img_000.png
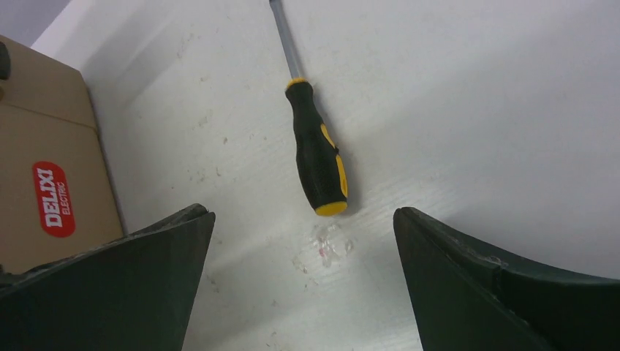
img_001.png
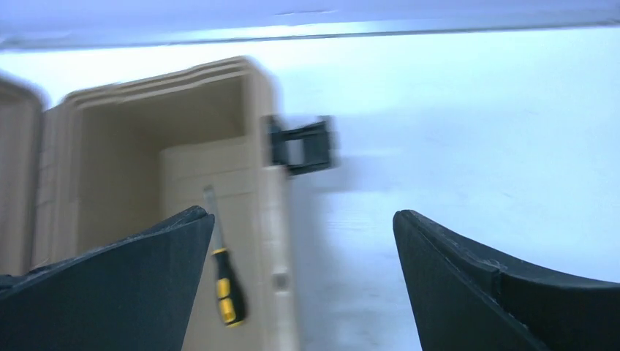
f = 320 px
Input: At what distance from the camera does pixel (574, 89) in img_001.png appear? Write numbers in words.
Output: four hundred twenty-five millimetres
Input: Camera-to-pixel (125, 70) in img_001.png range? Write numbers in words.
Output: five hundred forty-six millimetres
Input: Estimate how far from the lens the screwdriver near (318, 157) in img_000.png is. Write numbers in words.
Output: one hundred ninety-nine millimetres
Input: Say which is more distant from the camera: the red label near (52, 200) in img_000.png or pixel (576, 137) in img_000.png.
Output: the red label near (52, 200) in img_000.png
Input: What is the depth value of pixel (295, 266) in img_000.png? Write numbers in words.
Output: two hundred nineteen millimetres
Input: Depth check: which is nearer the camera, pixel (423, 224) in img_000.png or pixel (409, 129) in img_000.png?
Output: pixel (423, 224) in img_000.png
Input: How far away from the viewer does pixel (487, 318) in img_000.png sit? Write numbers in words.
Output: seventy-four millimetres
